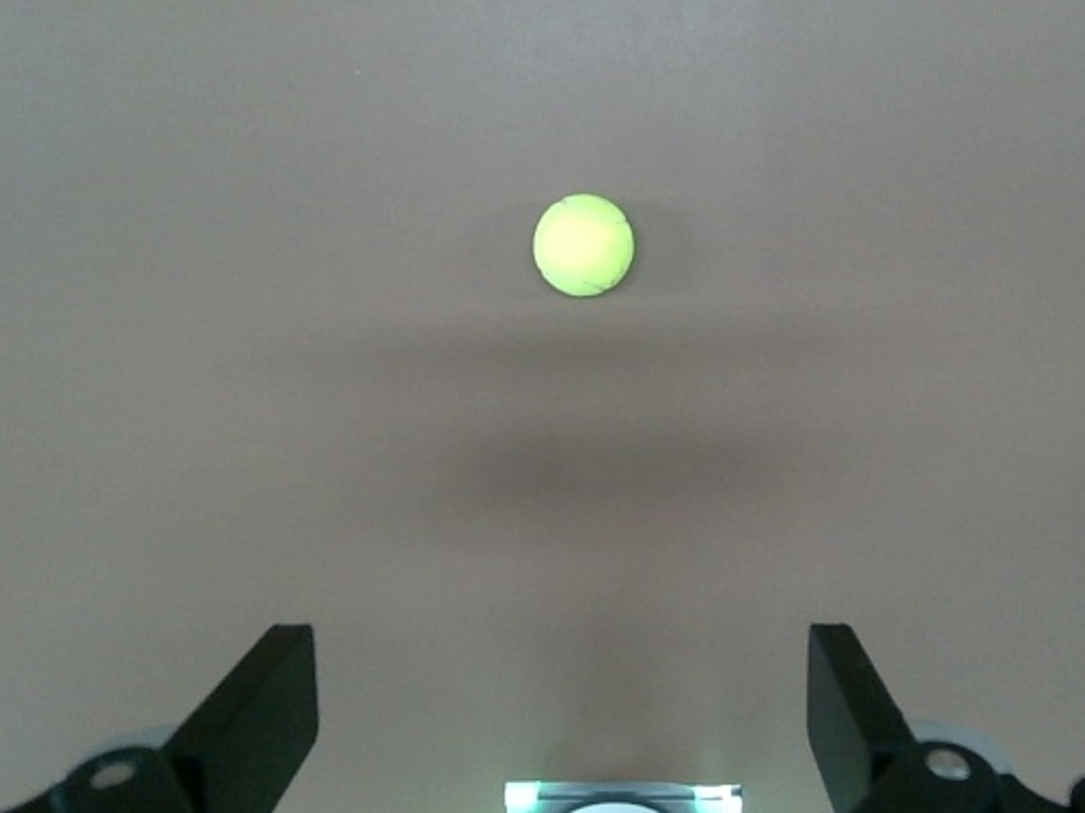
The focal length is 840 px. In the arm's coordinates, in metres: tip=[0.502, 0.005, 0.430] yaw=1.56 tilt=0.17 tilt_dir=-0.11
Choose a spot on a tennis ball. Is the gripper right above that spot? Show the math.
Tennis ball: pixel (583, 238)
Where the gripper would land: (609, 268)
Error right in the image ≈ -0.016 m
Error up in the image ≈ 0.020 m
Image right, in the arm's axes = (cos(yaw), sin(yaw)) = (cos(1.56), sin(1.56)) = (0.011, 1.000)
Image up, in the arm's axes = (-sin(yaw), cos(yaw)) = (-1.000, 0.011)
Move = error right × image right + error up × image up = -0.016 × (0.011, 1.000) + 0.020 × (-1.000, 0.011) = (-0.020, -0.016) m
Goal = tip + move = (0.502, 0.005) + (-0.020, -0.016) = (0.482, -0.011) m
Length of the move = √((-0.020)² + (-0.016)²) = 0.026 m
Lined up (within 0.02 m)? 0.026 ≥ 0.02, so no
